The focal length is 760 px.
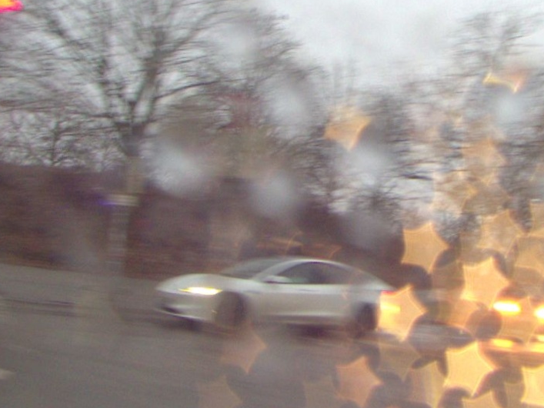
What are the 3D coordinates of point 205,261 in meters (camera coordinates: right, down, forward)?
(-2.19, 1.91, 26.53)

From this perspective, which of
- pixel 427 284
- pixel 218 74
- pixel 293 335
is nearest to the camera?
pixel 218 74

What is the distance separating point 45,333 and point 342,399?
466cm

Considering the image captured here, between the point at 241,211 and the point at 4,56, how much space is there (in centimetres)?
2534

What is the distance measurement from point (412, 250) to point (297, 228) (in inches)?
897

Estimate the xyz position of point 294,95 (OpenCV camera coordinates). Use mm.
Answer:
(345, -1456, 10871)

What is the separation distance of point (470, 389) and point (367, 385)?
1.56 m

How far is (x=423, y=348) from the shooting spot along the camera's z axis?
1418 centimetres

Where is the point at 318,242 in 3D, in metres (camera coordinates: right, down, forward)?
(2.13, 1.69, 33.80)

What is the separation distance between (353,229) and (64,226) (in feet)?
57.2

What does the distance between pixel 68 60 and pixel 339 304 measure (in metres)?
13.9

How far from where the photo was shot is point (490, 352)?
13.7 meters

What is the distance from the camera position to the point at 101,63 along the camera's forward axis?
26764 millimetres

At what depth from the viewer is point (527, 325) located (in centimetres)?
1965

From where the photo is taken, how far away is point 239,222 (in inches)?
1289

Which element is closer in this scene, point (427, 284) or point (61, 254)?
point (61, 254)

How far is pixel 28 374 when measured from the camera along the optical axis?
7890 millimetres

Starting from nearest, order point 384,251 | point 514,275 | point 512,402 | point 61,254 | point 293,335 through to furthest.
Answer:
1. point 512,402
2. point 293,335
3. point 61,254
4. point 384,251
5. point 514,275

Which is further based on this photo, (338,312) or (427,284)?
(427,284)

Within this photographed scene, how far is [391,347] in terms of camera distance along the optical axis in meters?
13.4

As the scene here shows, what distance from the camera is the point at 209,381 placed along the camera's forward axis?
8.41 m

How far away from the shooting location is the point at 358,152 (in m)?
30.3
